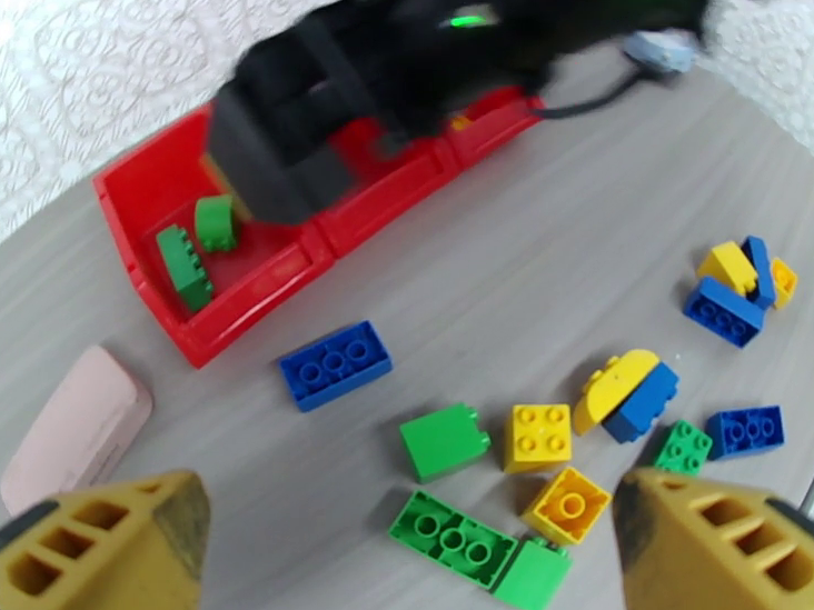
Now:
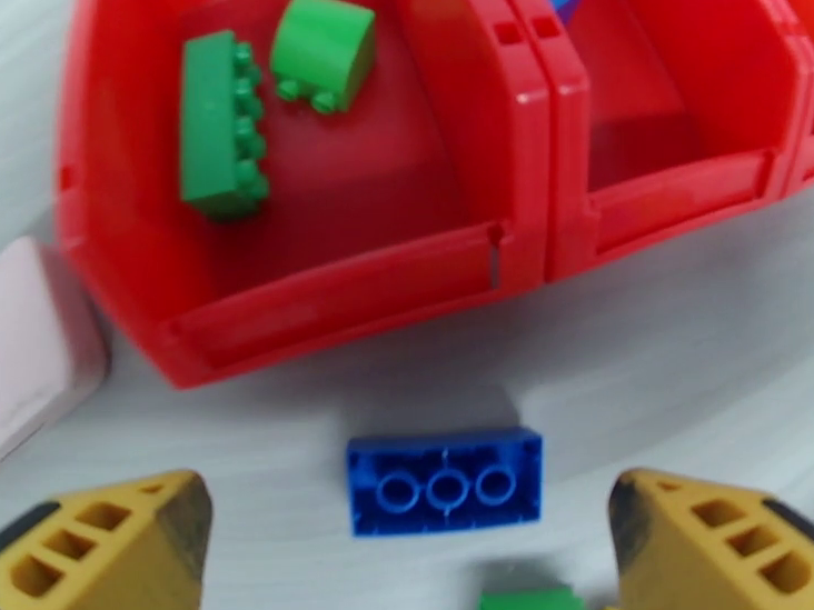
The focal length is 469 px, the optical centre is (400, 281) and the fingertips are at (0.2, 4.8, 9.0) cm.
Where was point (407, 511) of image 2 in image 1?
[319, 380]
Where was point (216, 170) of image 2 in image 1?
[187, 276]
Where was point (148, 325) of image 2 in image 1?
[175, 323]
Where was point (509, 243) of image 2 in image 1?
[305, 243]
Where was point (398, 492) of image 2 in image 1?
[311, 373]
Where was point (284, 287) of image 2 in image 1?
[225, 293]
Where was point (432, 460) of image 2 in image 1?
[321, 350]
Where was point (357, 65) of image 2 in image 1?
[233, 222]
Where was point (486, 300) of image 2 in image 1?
[311, 273]
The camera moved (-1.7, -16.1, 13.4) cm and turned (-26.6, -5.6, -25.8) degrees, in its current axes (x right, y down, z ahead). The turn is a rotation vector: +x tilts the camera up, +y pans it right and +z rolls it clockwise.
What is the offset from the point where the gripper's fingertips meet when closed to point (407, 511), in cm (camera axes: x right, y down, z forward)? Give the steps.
Same point in image 1: (319, 380)
Lens distortion: small
Without the rotation = (319, 380) rotated by (26.6, 5.6, 25.8) degrees = (378, 130)
Disparity in y = 130 - 511 = -381 px
Pixels from centre = 130 - 281 = -151 px
Depth = (focal length * move down - pixels from centre * move ahead) / disparity = (469 * (-16.1) - (-151) * 13.4) / (-381) = (-7550.9 - (-2023.4)) / (-381) = -5527.5 / (-381) = 14.5 cm
Right of the camera ~ 0.2 cm
Down from the camera ~ 7.9 cm
From the fingertips = (right, down, depth) - fingertips = (0.2, 7.9, 14.5) - (0.2, 4.8, 9.0) = (0.0, 3.1, 5.5) cm
Between the fingers? no
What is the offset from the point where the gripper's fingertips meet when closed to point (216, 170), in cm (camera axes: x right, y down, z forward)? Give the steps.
Same point in image 1: (187, 276)
Lens distortion: small
Without the rotation = (187, 276) rotated by (26.6, 5.6, 25.8) degrees = (287, -48)
Disparity in y = -48 - 170 = -218 px
Pixels from centre = -48 - 281 = -329 px
Depth = (focal length * move down - pixels from centre * move ahead) / disparity = (469 * (-16.1) - (-329) * 13.4) / (-218) = (-7550.9 - (-4408.6)) / (-218) = -3142.3 / (-218) = 14.4 cm
Right of the camera ~ -6.2 cm
Down from the camera ~ -3.7 cm
From the fingertips = (right, down, depth) - fingertips = (-6.2, -3.7, 14.4) - (0.2, 4.8, 9.0) = (-6.4, -8.5, 5.4) cm
Between the fingers? no
